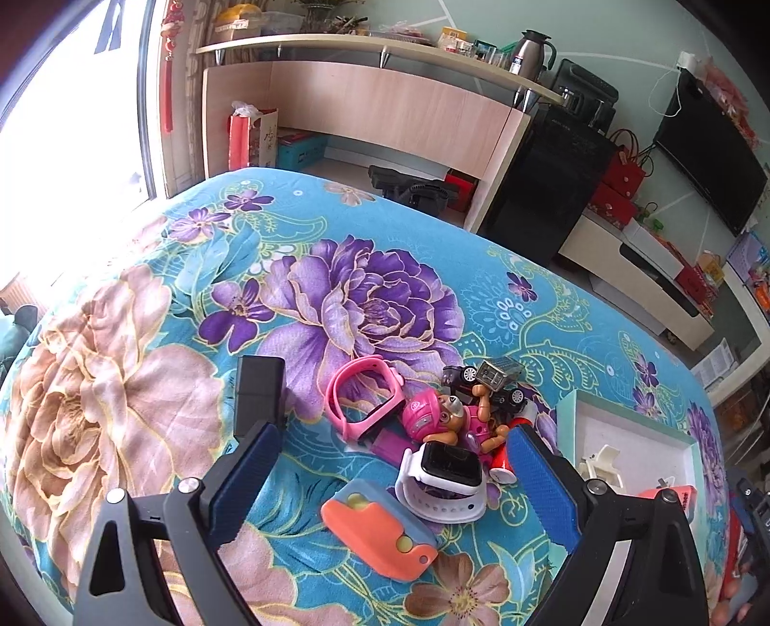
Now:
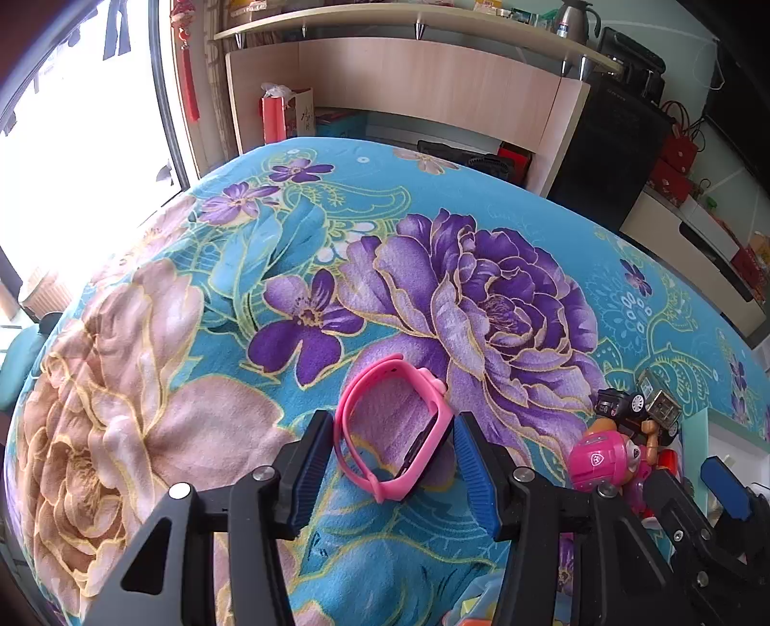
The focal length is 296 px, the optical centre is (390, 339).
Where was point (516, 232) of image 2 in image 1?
[406, 252]
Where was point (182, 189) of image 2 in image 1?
[149, 197]
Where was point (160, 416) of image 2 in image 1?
[137, 369]
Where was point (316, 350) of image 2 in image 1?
[242, 330]
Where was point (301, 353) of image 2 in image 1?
[232, 333]
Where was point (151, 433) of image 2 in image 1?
[130, 379]
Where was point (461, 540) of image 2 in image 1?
[324, 458]
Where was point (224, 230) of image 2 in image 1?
[188, 246]
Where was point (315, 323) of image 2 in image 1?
[243, 314]
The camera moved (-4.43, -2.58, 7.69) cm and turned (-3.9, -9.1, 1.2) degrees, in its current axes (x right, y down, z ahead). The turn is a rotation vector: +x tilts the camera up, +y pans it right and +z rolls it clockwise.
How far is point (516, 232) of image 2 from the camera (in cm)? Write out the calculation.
In image 1: (406, 252)
Lens distortion: too large to triangulate
Estimated depth: about 23.3 cm
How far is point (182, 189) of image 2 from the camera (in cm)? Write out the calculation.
In image 1: (149, 197)
Lens distortion: too large to triangulate
Estimated depth: about 104.5 cm
